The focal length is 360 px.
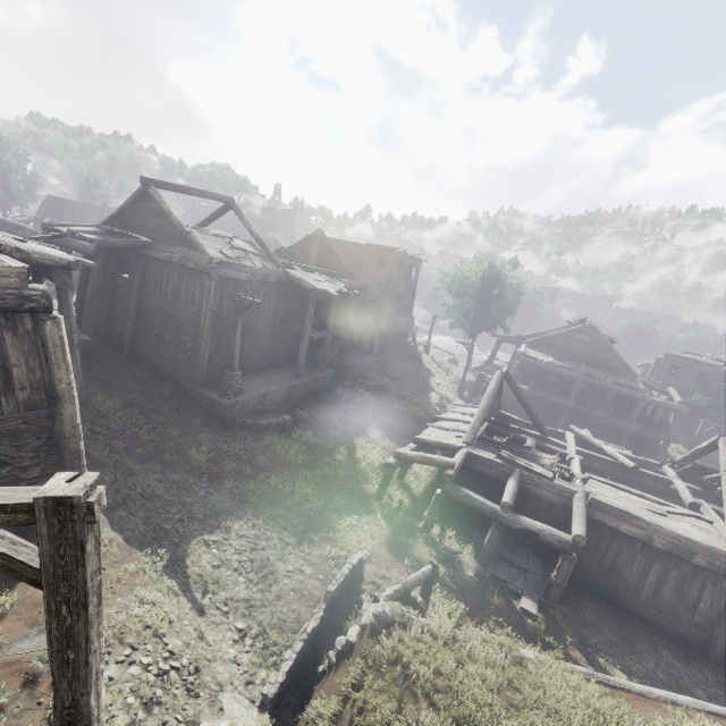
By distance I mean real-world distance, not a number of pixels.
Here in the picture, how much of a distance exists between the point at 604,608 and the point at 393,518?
7882 millimetres

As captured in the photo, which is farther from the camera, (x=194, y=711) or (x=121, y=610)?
(x=121, y=610)

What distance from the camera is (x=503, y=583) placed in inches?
501

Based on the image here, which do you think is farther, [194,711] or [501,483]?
[501,483]

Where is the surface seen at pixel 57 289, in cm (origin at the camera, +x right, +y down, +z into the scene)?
(-963, -230, 1143)

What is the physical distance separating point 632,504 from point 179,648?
50.6 feet

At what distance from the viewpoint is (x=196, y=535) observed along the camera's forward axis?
1097cm

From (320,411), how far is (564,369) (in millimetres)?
19778

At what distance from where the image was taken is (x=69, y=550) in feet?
8.70

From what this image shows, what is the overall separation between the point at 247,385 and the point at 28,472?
11262 mm

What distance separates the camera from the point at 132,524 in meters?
10.1

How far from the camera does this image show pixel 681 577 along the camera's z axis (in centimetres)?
1227

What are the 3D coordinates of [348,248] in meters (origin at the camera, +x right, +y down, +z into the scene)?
(-1.32, -10.61, 33.78)

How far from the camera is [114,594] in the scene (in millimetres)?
7434

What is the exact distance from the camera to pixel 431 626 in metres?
6.91

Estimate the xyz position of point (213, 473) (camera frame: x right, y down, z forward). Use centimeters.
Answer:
(-559, 414, 1359)

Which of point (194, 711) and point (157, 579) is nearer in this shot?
point (194, 711)

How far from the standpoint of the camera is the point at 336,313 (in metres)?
27.1

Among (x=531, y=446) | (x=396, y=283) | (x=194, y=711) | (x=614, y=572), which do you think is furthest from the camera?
(x=396, y=283)

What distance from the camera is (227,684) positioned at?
7.21m

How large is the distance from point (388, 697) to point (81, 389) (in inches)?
517

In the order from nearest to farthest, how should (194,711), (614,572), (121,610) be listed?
(194,711) → (121,610) → (614,572)

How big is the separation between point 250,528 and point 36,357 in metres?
7.78
